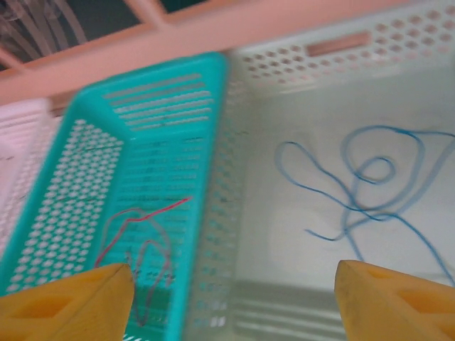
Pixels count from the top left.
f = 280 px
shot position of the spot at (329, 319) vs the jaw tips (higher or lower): Lower.
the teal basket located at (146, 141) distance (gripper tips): 40.5 centimeters.
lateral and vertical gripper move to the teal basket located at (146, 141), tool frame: 13.8 centimeters left, 8.8 centimeters down.
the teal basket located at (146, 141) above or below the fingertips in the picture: Above.
